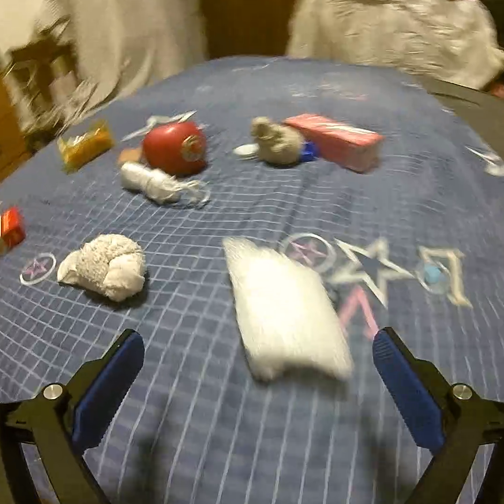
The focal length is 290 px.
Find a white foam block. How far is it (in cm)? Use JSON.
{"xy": [286, 311], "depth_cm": 14.8}
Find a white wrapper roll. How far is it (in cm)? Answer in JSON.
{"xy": [155, 182], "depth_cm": 28.0}
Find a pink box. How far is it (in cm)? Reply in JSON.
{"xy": [336, 141], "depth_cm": 31.2}
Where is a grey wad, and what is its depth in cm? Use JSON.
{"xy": [276, 141], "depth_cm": 29.8}
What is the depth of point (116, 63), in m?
1.120
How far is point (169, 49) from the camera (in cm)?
147.1
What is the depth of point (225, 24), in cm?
199.6
